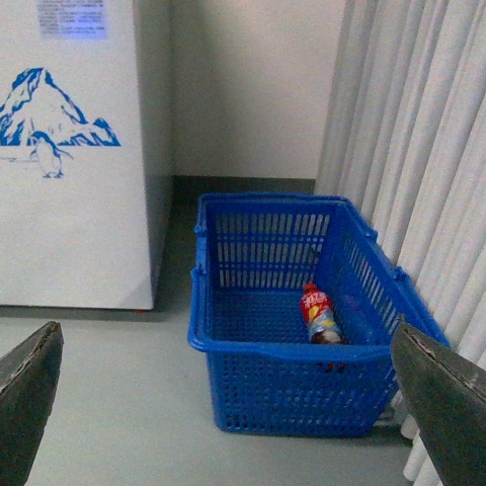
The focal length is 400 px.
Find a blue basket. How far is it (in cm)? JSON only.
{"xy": [271, 400], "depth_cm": 64.7}
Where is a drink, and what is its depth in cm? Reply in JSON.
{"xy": [319, 317], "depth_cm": 84.4}
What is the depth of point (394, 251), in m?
0.680
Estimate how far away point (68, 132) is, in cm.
68.0
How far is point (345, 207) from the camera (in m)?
0.854
